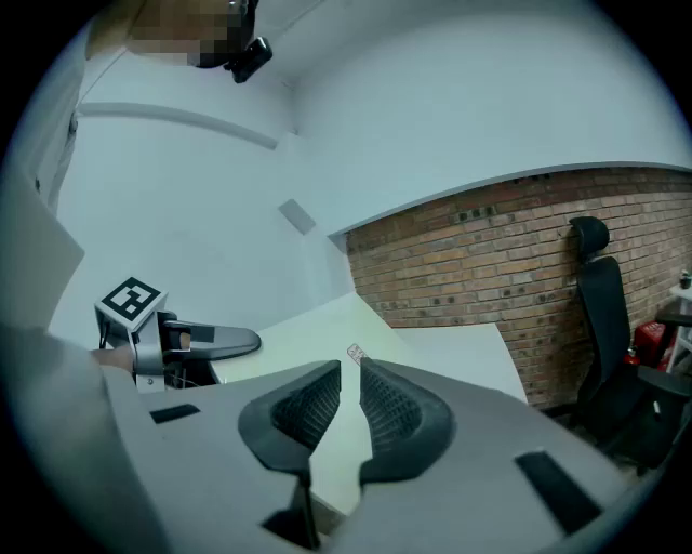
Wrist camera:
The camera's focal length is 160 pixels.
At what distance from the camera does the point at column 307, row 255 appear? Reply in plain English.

The camera sees the point at column 307, row 255 at a depth of 108.5 centimeters.

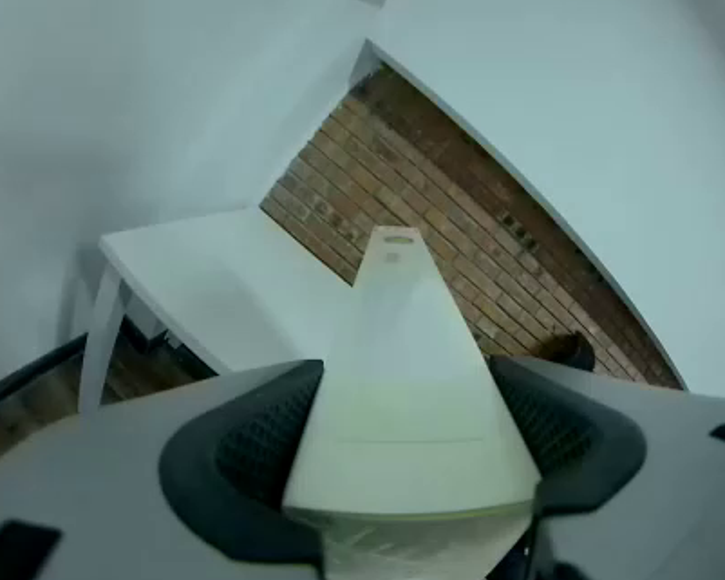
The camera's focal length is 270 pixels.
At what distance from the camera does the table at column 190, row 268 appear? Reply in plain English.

The camera sees the table at column 190, row 268 at a depth of 55.7 centimeters.

